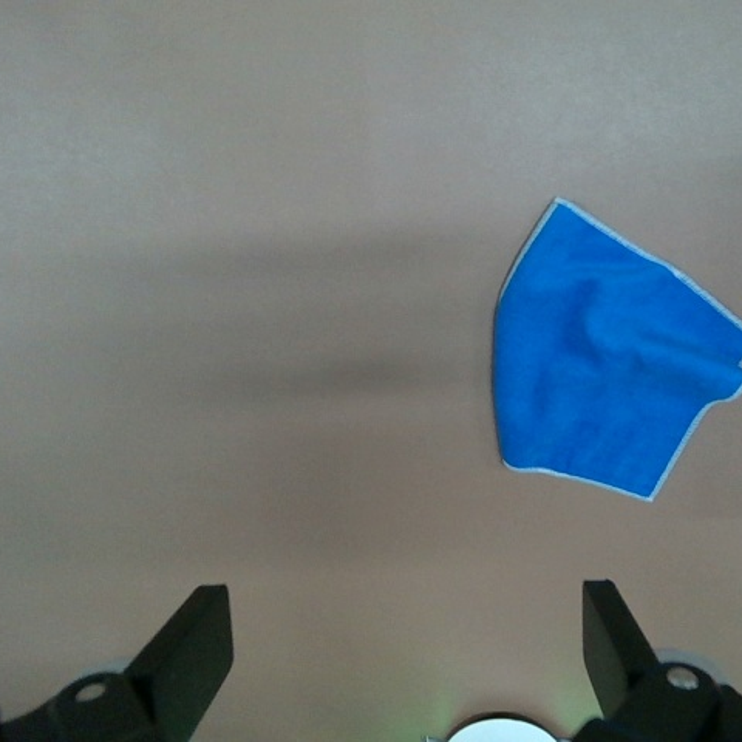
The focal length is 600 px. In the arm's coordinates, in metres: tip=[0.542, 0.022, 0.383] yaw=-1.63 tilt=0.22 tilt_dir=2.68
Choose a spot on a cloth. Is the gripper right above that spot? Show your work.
Cloth: at (608, 364)
Going straight down, the gripper lands at: (468, 305)
Gap right in the picture ~ 0.123 m
Gap up in the picture ~ -0.048 m
Picture right, in the arm's axes = (cos(yaw), sin(yaw)) = (cos(-1.63), sin(-1.63)) = (-0.059, -0.998)
Picture up, in the arm's axes = (-sin(yaw), cos(yaw)) = (0.998, -0.059)
Move = gap right * picture right + gap up * picture up = 0.123 * (-0.059, -0.998) + (-0.048) * (0.998, -0.059) = (-0.055, -0.120) m
New position = tip + move = (0.542, 0.022) + (-0.055, -0.120) = (0.487, -0.098) m
Distance to move = sqrt((-0.055)**2 + (-0.120)**2) = 0.132 m
Lined up (within 0.02 m)? 0.132 >= 0.02, so no
